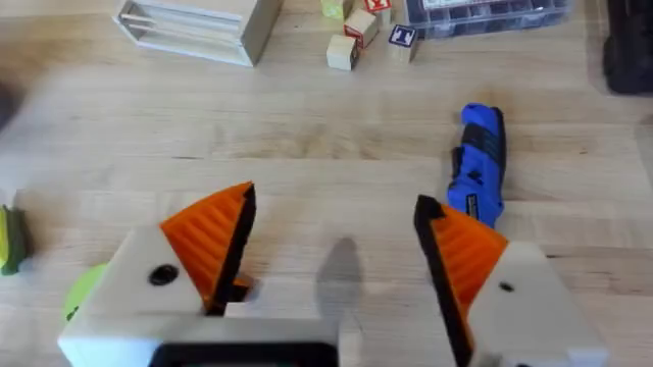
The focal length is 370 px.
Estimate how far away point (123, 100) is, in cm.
49.8
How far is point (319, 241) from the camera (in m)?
0.409
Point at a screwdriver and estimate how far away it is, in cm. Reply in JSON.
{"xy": [478, 163], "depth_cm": 38.0}
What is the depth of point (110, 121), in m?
0.489
